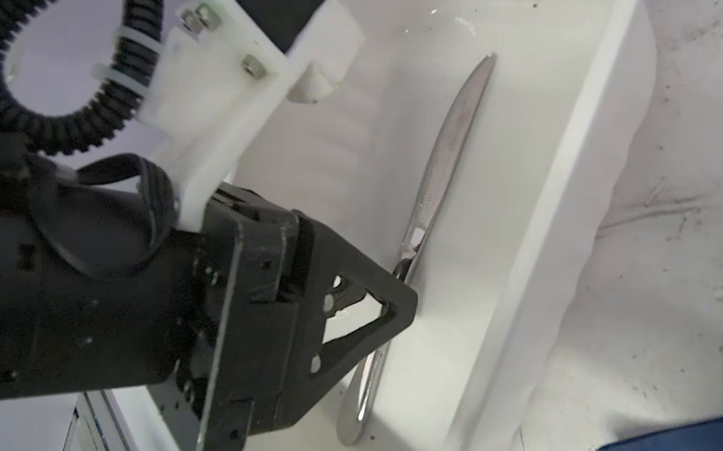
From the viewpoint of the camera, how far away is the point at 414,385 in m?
0.209

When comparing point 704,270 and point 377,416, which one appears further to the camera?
point 377,416

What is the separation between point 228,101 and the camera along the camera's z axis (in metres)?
0.154

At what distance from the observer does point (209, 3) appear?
0.142 m

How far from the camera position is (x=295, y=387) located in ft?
0.493

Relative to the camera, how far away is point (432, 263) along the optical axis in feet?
0.697

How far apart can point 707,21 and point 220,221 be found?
0.170 m

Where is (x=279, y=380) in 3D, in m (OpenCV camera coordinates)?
(-0.023, 0.042, 0.134)

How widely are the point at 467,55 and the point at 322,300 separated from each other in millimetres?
136

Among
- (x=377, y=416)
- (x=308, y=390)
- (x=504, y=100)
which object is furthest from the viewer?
(x=377, y=416)

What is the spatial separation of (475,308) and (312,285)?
8.0cm

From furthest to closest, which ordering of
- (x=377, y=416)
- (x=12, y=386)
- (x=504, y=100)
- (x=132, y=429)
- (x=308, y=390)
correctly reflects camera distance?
(x=132, y=429), (x=377, y=416), (x=504, y=100), (x=308, y=390), (x=12, y=386)

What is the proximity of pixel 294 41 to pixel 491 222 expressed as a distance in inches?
4.06

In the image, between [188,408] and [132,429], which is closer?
[188,408]

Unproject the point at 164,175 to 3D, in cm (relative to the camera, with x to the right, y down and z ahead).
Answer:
(-5.5, -1.3, 14.0)

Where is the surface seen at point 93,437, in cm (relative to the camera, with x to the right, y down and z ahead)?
(-27.2, 20.7, 50.5)

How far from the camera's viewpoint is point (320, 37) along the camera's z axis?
0.158 m

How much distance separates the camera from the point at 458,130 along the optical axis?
21.3 centimetres

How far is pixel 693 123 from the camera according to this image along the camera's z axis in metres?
0.141

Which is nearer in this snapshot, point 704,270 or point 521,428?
point 704,270

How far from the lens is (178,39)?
0.145 m

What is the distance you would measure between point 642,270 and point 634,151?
1.61 inches
